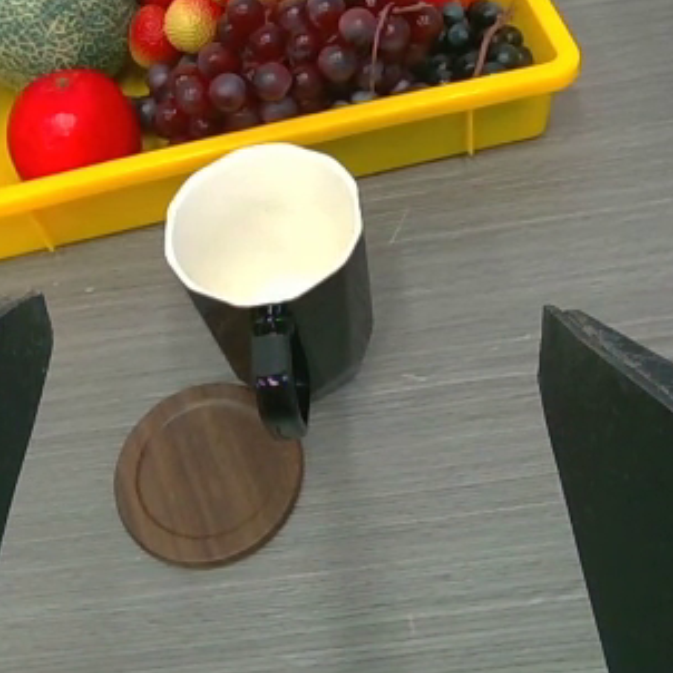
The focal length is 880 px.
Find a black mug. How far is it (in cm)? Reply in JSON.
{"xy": [264, 241], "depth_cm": 38.4}
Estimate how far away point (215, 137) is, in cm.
46.3
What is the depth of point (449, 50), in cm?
50.1
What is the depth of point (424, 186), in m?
0.505
